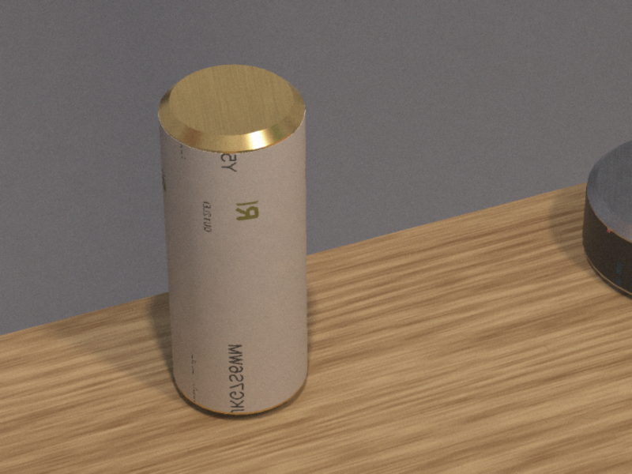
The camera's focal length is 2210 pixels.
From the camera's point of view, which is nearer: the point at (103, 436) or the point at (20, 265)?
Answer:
the point at (103, 436)
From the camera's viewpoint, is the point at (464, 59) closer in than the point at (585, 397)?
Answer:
no
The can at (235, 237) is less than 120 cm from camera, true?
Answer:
yes
